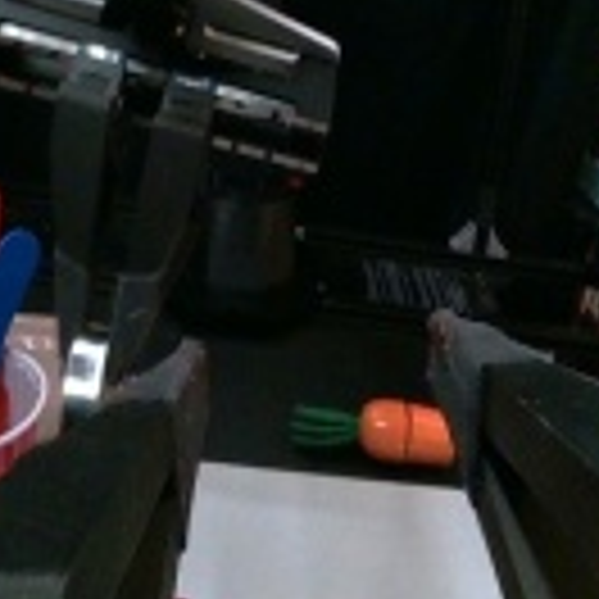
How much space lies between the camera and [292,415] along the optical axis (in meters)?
0.574

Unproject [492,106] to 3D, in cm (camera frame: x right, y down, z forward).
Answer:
(23.1, -17.4, 83.8)

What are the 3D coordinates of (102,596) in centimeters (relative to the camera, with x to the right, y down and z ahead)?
(-2.3, 2.6, 8.3)

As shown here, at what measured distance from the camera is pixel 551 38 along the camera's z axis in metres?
0.832

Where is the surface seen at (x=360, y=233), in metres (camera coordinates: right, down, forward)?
(0.075, -0.061, 0.868)

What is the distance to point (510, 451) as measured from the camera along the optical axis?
111mm

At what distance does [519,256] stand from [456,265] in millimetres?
85

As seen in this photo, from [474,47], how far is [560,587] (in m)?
0.792

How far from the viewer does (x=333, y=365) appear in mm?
642

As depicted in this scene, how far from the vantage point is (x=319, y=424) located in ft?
1.799

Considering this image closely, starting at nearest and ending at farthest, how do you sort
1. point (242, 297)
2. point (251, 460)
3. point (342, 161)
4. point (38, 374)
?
1. point (38, 374)
2. point (251, 460)
3. point (242, 297)
4. point (342, 161)

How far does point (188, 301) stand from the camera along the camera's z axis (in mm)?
672

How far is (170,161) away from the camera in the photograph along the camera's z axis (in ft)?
0.843

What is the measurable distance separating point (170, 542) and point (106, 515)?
37 millimetres

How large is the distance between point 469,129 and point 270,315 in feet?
1.141

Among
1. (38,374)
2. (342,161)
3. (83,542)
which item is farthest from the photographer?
(342,161)

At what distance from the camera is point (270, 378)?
61.1cm

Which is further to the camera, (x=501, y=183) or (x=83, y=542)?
(x=501, y=183)

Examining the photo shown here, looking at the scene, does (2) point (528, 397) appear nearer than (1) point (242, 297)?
Yes

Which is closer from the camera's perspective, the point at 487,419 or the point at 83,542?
the point at 83,542

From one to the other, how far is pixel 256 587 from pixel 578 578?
0.338m

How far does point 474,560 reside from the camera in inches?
18.41

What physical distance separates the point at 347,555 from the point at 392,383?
7.53 inches
